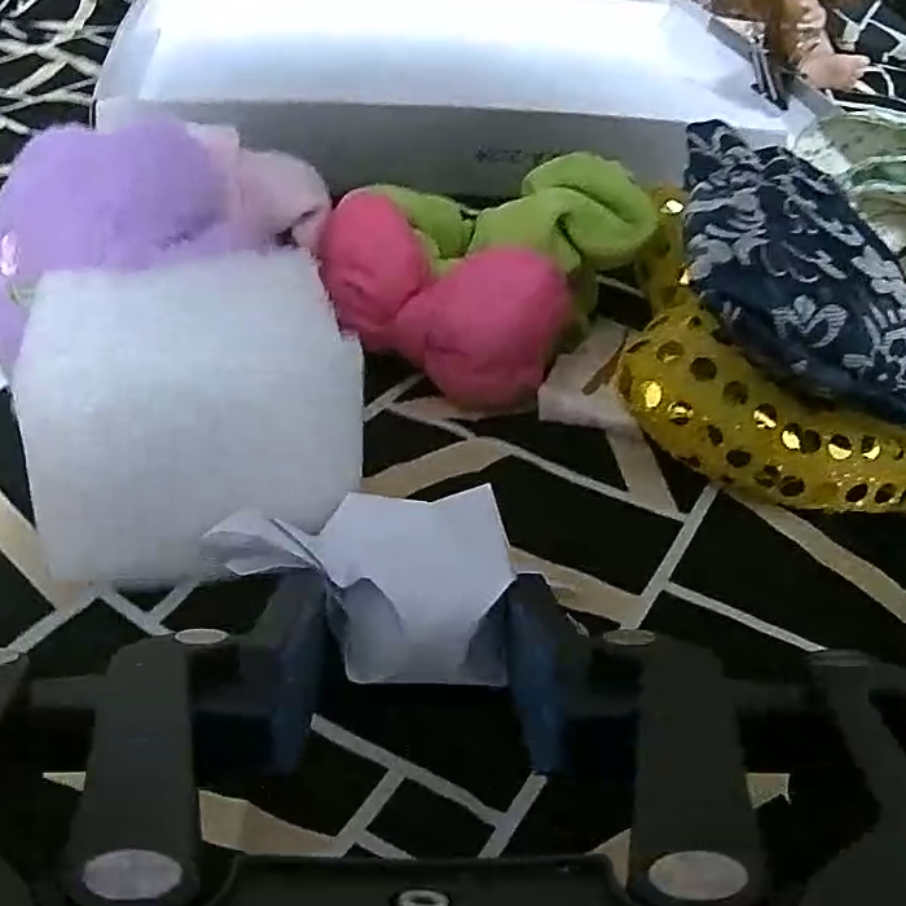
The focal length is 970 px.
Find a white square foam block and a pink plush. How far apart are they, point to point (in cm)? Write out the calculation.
White square foam block: at (185, 395), depth ≈ 17.5 cm
Pink plush: at (480, 325), depth ≈ 22.8 cm
Offset in the image plane ≈ 5.9 cm
Depth offset = 22.8 − 17.5 = 5.3 cm
Straight-line distance = √(offset in the image plane² + depth offset²) = √(5.9² + 5.3²) = 7.9 cm
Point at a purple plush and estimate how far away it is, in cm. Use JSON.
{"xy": [136, 197], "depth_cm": 21.7}
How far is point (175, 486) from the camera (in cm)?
17.9
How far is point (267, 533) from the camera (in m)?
0.177
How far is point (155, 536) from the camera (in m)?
0.182
